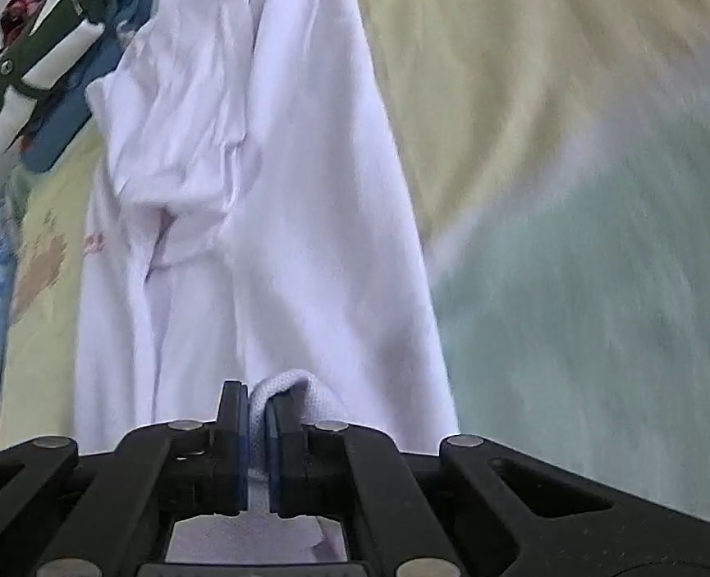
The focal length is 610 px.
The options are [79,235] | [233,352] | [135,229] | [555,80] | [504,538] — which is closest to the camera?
[504,538]

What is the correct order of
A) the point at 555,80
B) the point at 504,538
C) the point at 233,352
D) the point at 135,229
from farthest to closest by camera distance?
the point at 135,229
the point at 233,352
the point at 555,80
the point at 504,538

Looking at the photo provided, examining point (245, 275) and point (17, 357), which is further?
point (17, 357)

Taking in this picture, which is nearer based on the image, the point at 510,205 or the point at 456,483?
the point at 456,483

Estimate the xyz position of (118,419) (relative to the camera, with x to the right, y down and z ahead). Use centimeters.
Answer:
(-12.6, 7.3, 30.7)

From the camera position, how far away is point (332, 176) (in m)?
0.247

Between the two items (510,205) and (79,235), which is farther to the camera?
(79,235)

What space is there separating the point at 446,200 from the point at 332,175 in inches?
2.26

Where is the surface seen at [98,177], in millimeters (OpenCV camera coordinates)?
(-186, -80, 410)

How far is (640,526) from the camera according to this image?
0.067 meters

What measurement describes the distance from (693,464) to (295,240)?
0.571 feet

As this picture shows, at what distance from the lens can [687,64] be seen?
0.157 m

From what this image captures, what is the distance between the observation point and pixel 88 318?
1.179ft

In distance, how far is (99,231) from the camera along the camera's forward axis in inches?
15.14

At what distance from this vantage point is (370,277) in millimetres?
216

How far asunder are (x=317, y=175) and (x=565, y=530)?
0.208 meters

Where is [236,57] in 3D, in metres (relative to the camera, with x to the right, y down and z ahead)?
(-0.064, -0.130, 0.321)

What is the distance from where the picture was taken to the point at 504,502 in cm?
7.4

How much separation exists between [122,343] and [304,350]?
15.4 centimetres

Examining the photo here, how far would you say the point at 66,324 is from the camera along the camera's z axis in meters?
0.432

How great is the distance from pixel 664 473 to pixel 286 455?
10.2 centimetres

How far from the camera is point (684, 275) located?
0.484 feet

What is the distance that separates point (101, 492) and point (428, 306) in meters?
0.141
